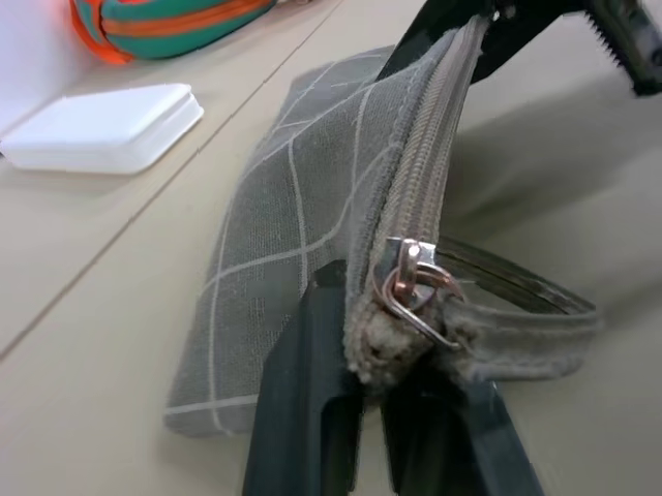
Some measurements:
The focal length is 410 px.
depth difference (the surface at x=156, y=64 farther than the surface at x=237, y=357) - 37.1 cm
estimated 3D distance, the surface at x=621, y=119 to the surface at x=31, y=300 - 30.5 cm
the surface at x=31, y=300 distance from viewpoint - 22.4 cm
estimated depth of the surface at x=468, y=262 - 13.6 cm
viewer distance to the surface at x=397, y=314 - 6.1 cm
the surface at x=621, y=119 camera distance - 17.0 cm
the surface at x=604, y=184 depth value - 14.9 cm
